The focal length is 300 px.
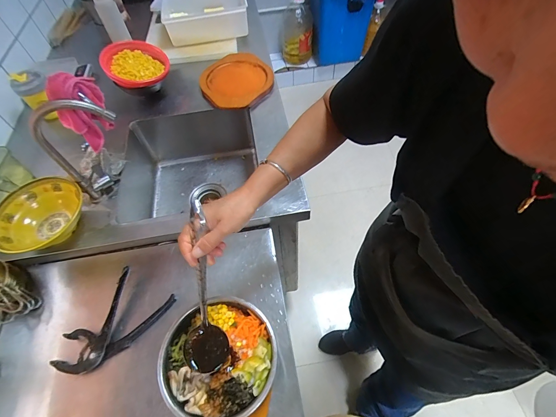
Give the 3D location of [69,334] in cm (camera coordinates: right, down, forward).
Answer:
(-39.2, 23.7, 55.9)

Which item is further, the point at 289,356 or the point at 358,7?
the point at 358,7

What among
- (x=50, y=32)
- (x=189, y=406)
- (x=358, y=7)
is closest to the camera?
(x=189, y=406)

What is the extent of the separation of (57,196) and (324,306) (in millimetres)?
1079

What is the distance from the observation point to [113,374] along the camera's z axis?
543mm

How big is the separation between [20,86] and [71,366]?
2.431 ft

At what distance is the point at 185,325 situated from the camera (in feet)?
1.676

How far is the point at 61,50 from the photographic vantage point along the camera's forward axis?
1.098 meters

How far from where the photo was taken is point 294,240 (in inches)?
32.51

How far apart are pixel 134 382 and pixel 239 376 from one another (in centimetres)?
21.2

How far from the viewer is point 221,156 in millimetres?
1025

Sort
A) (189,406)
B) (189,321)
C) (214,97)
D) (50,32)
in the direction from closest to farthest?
(189,406), (189,321), (214,97), (50,32)

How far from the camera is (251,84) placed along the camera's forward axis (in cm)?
90.1

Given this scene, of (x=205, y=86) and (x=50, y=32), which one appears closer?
(x=205, y=86)

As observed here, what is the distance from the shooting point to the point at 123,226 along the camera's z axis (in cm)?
67.9

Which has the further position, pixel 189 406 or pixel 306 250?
pixel 306 250

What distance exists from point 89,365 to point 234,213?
0.425 meters

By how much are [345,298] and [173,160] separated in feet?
3.121

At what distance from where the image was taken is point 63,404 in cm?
52.1

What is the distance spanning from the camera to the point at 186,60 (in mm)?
1024

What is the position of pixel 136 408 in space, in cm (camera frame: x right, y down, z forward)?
(-24.4, 34.6, 51.3)

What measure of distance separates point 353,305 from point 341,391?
18.49 inches

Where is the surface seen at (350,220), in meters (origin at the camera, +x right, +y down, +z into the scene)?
(0.375, 0.064, 1.542)
